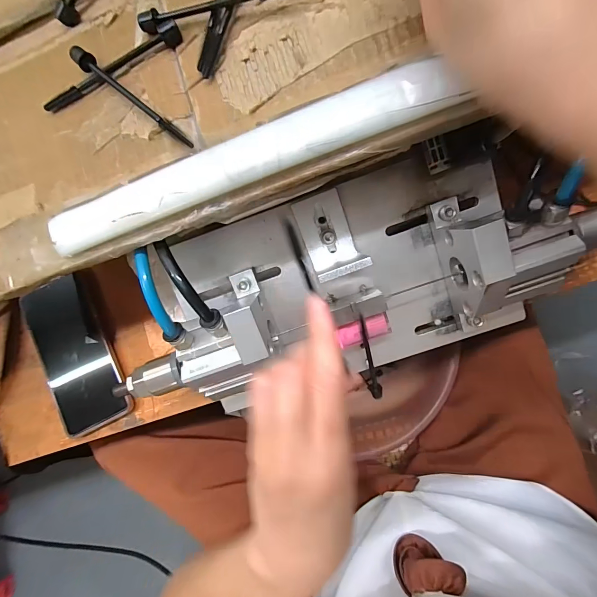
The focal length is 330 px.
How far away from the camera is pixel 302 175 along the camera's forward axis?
0.190 metres

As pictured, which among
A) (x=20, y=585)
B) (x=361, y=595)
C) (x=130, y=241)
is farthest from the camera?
(x=20, y=585)

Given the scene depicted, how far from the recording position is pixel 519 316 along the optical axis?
0.928ft

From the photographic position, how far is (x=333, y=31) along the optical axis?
0.629ft

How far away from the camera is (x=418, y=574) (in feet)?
0.854

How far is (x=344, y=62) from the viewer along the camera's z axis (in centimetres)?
18.9

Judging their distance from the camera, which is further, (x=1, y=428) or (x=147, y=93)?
(x=1, y=428)

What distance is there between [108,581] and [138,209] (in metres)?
2.266

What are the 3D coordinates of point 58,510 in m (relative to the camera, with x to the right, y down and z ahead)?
(-0.862, 0.759, 1.178)

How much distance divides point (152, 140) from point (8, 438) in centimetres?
36.7

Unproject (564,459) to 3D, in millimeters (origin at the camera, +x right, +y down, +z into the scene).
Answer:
(305, 185, 381)

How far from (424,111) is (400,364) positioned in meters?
0.470

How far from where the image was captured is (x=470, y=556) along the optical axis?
0.295 m

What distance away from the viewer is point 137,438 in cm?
42.0

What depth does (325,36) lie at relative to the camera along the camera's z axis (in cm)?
19.3

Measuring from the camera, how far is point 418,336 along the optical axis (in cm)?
28.9

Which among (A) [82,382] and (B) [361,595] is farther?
(A) [82,382]

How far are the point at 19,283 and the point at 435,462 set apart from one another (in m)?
0.476

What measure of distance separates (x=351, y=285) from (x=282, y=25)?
181mm

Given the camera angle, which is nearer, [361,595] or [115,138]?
[115,138]

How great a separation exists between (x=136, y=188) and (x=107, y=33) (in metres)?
0.114

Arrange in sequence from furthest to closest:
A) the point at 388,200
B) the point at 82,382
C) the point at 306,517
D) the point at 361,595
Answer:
the point at 82,382
the point at 361,595
the point at 388,200
the point at 306,517

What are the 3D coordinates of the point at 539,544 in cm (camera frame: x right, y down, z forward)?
(22.3, 22.8, 30.6)
